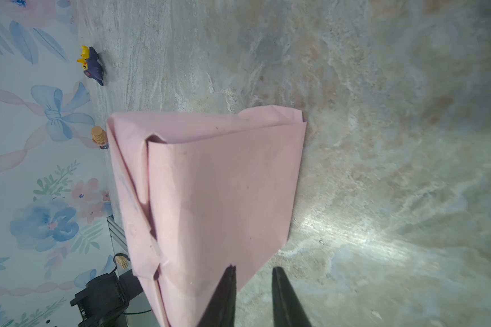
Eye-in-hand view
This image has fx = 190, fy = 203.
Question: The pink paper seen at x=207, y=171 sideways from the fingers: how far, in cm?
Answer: The side offset from the fingertips to the pink paper seen at x=207, y=171 works out to 2.8 cm left.

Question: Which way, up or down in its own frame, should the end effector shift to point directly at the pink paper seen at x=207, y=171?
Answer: To aim directly at the pink paper seen at x=207, y=171, the end effector must shift, in its own frame, up.

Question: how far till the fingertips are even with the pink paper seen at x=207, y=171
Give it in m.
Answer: To be level with the pink paper seen at x=207, y=171, the gripper must still advance 0.031 m.

